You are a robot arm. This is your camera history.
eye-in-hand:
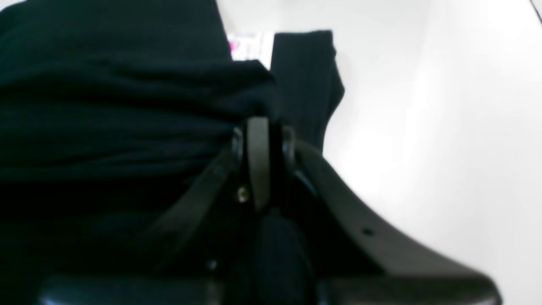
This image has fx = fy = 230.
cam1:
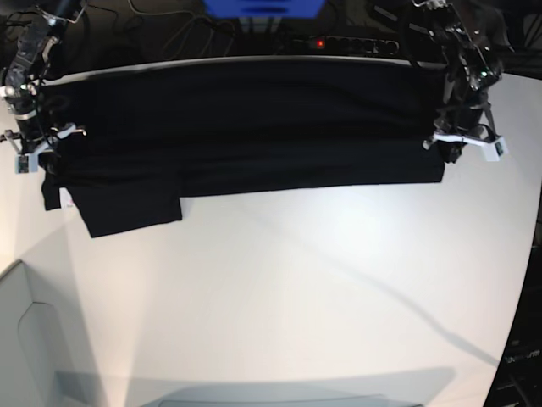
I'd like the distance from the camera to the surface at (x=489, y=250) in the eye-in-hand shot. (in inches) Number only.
6.2
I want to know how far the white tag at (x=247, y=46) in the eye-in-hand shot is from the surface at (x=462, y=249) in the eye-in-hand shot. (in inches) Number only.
8.0
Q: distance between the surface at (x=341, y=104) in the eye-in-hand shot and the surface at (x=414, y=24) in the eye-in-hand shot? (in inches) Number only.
4.0
